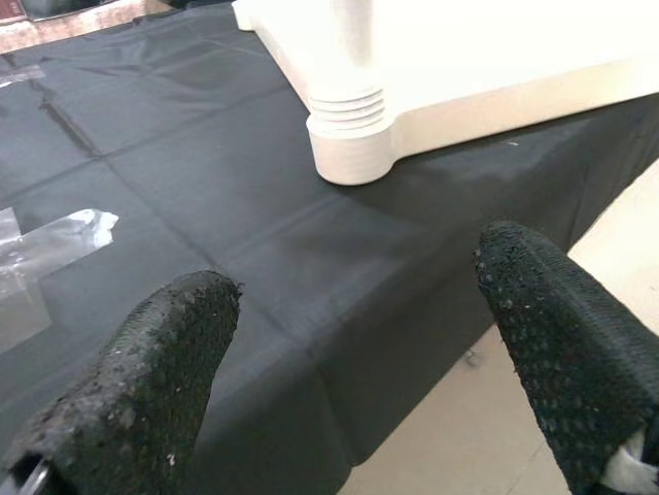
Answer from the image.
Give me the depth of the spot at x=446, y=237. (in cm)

23.8cm

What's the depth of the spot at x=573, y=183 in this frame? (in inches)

11.9in

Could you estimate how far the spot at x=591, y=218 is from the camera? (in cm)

35.3cm

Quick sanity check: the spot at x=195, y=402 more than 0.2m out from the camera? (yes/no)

no

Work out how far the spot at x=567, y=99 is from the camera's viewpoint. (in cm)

31.3cm

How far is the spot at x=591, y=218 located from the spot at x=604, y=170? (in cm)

4.3cm

